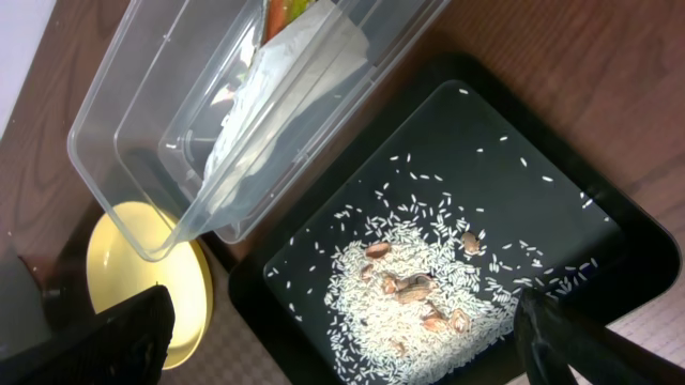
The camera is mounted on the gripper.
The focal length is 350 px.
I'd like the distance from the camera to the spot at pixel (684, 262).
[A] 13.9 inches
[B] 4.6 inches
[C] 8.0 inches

C

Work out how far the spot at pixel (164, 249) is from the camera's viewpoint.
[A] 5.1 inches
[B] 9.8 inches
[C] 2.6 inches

B

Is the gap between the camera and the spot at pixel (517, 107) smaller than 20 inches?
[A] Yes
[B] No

A

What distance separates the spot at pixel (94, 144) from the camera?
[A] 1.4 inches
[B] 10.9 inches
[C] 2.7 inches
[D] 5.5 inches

B

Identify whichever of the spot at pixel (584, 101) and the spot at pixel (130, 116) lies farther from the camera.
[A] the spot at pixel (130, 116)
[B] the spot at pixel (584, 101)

A

